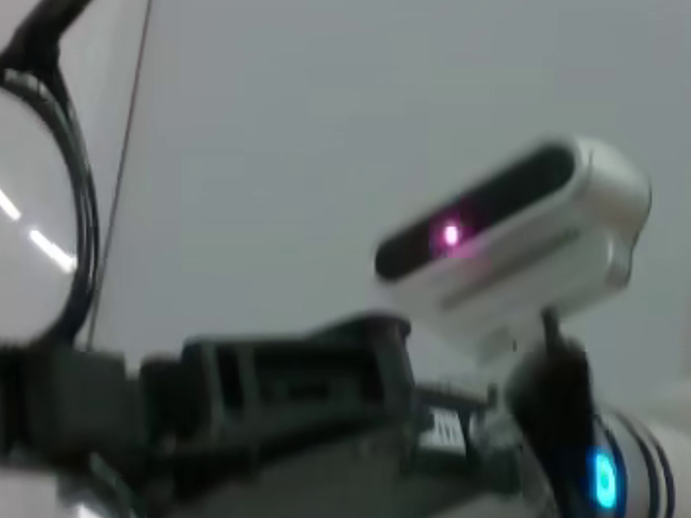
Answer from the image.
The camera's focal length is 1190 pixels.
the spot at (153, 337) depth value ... 820 mm
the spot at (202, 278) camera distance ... 812 mm
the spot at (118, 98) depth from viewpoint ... 816 mm
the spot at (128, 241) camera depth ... 826 mm
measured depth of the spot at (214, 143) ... 814 mm
